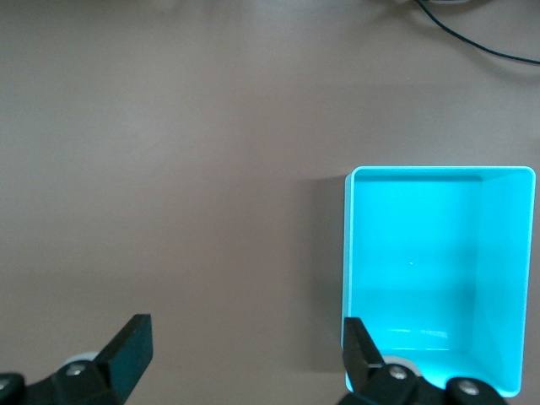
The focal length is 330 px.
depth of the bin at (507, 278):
0.476 m.
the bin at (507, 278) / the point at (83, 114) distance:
0.715 m.
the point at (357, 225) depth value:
0.542 m.
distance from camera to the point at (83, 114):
0.542 m.
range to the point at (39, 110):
0.545 m.
